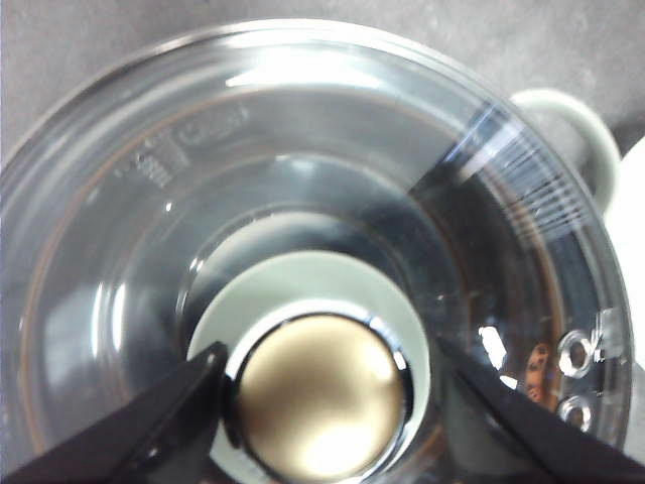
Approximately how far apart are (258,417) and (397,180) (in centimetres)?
17.0

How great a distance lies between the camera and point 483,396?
0.303 ft

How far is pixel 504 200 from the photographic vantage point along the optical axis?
19.4 cm

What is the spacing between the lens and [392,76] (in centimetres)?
17.6

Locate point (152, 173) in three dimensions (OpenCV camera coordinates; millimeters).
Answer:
(-77, -28, 194)

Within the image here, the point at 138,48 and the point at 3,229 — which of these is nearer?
the point at 3,229

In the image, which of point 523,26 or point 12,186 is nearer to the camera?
point 12,186

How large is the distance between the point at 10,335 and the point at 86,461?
119 mm

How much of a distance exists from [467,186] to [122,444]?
0.558ft

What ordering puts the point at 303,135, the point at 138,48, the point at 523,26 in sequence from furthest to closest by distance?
the point at 523,26 → the point at 138,48 → the point at 303,135

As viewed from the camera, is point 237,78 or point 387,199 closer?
point 237,78

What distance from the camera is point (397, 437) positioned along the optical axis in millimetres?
112

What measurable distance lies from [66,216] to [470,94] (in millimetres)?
159

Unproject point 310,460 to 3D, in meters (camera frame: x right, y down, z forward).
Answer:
(-0.006, 0.051, 0.108)

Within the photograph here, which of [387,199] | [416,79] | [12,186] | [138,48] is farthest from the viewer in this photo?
[138,48]

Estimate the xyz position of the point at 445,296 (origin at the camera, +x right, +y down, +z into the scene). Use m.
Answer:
(0.064, 0.032, 0.264)

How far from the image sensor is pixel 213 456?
0.13 m

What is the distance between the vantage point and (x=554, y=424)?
82mm

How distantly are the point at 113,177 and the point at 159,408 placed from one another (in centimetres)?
11.8

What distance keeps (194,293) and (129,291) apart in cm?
3.9

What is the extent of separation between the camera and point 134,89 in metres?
0.16

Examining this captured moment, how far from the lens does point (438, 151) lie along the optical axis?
0.20 m

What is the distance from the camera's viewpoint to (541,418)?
84mm
